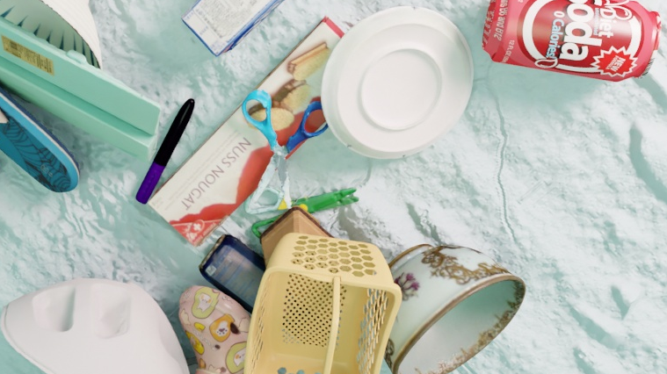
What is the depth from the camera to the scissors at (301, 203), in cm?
86.0
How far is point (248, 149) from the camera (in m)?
0.806
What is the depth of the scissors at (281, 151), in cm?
79.8
